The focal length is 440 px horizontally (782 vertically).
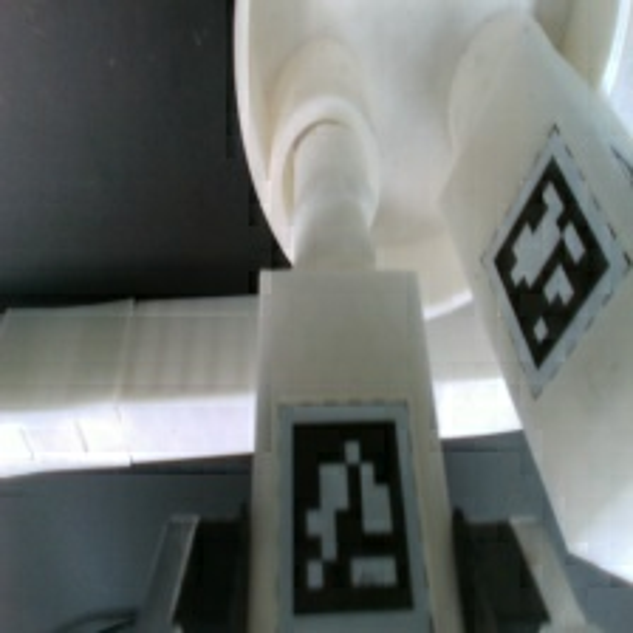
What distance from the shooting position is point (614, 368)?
0.086 m

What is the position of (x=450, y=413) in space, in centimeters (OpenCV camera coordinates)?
(5.0, 2.2, 17.2)

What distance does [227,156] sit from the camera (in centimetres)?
15.5

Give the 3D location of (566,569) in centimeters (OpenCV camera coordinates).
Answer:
(16.1, 9.5, 29.3)

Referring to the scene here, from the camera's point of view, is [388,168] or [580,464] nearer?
[580,464]

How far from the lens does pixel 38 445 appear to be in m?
0.162

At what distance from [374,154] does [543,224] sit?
4.0 centimetres

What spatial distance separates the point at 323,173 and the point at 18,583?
0.844 feet

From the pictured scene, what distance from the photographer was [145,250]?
6.64 inches

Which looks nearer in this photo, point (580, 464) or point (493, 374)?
point (580, 464)

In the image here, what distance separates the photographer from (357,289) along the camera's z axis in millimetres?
83

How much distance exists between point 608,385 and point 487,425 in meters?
0.092

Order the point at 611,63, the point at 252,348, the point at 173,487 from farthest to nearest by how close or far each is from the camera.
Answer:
1. the point at 173,487
2. the point at 252,348
3. the point at 611,63

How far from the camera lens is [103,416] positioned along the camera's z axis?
0.158 meters

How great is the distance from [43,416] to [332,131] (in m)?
0.121

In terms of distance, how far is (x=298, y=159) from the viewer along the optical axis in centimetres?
11.8

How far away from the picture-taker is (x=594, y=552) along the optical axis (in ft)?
0.294

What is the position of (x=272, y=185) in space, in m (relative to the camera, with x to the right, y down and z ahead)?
(-0.013, -0.020, 0.123)

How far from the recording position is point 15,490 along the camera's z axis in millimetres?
222

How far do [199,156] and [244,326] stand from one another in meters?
0.040

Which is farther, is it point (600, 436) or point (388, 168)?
point (388, 168)

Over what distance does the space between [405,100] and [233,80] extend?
0.056 metres

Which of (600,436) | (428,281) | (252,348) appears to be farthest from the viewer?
(252,348)
